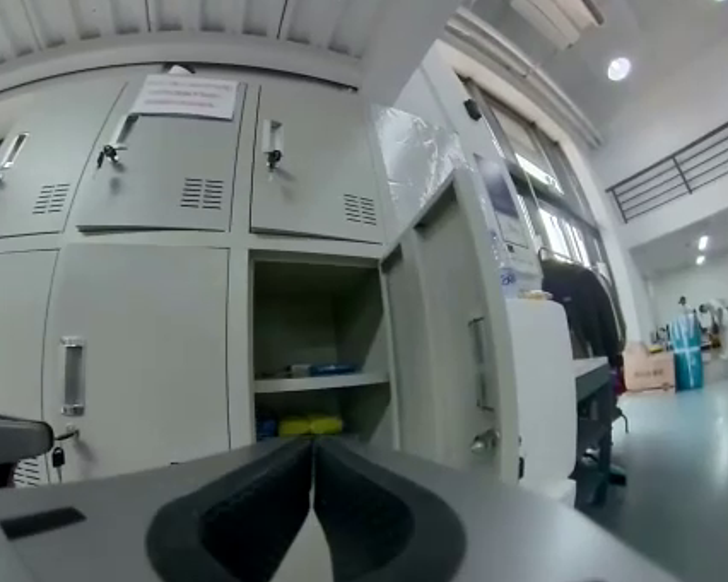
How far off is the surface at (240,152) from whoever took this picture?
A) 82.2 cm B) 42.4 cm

B) 42.4 cm

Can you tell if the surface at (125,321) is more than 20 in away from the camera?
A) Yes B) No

B) No

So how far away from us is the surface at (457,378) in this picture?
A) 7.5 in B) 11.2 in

B) 11.2 in

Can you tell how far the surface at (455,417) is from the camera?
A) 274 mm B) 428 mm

A) 274 mm

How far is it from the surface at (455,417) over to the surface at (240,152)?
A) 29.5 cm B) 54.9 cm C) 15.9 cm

B) 54.9 cm

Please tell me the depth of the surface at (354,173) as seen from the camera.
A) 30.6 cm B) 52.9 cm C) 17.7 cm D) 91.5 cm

B) 52.9 cm

